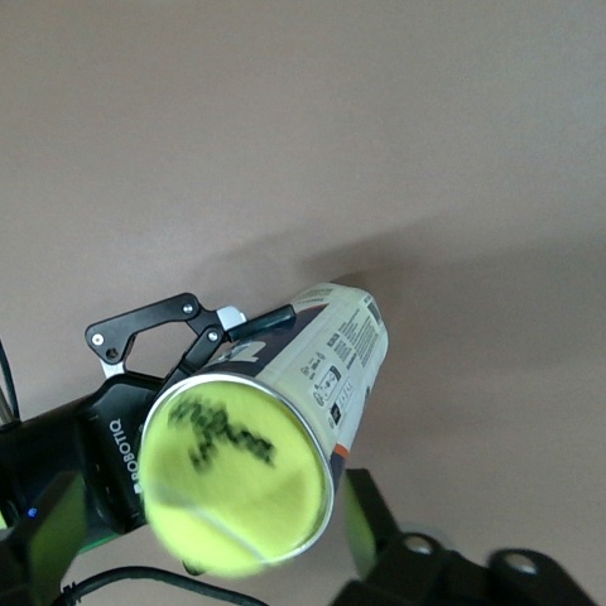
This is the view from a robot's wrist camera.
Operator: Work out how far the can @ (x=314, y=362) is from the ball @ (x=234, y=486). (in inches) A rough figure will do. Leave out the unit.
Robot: 2
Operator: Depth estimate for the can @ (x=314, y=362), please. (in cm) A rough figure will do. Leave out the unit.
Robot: 17
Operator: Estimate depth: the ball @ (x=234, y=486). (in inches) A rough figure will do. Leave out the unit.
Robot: 6
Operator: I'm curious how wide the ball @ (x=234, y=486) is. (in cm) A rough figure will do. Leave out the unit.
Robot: 6
